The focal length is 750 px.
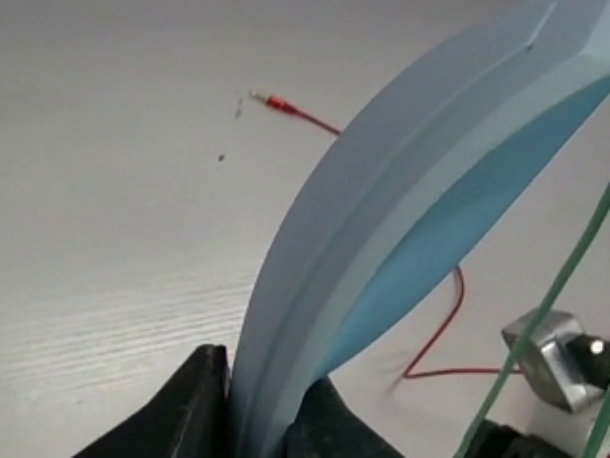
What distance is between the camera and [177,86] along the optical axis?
0.557 metres

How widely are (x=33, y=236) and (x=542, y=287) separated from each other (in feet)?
1.312

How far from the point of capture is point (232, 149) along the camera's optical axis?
554 mm

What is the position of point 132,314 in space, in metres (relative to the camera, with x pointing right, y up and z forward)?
(-0.111, -0.055, 0.471)

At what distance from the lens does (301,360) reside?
102 mm

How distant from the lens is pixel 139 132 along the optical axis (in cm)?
52.9

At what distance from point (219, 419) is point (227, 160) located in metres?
0.440

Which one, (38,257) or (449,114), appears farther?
(38,257)

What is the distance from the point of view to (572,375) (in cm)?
32.6

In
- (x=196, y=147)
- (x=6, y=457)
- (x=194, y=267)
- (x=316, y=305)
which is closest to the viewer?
(x=316, y=305)

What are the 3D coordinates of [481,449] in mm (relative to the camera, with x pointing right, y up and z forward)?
(84, -105, 348)

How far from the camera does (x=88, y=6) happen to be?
1.821 feet

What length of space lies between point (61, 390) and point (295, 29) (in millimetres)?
351

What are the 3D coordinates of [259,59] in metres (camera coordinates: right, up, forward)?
(-0.037, 0.133, 0.598)

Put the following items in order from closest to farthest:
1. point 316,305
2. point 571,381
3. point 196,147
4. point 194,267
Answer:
point 316,305 → point 571,381 → point 194,267 → point 196,147

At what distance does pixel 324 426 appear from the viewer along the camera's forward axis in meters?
0.099

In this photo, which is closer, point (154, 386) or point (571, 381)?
point (571, 381)

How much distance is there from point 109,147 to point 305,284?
1.437 ft

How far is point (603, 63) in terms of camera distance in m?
0.104

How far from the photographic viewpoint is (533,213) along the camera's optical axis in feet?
2.123

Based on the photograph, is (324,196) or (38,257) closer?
(324,196)

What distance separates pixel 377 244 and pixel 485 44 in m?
0.033

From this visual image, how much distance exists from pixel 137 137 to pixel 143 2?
0.392ft
